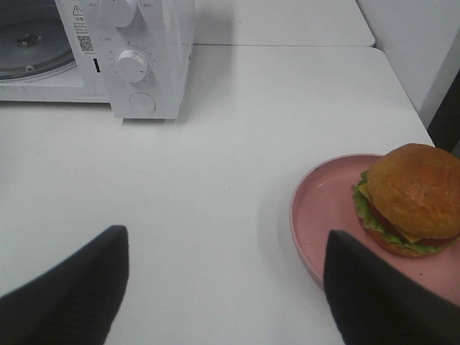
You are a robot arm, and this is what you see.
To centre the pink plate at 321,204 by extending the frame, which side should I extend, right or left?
right

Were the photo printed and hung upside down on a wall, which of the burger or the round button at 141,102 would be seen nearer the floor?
the round button

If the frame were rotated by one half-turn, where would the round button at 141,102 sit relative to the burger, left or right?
right

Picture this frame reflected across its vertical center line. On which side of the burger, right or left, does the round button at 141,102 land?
right

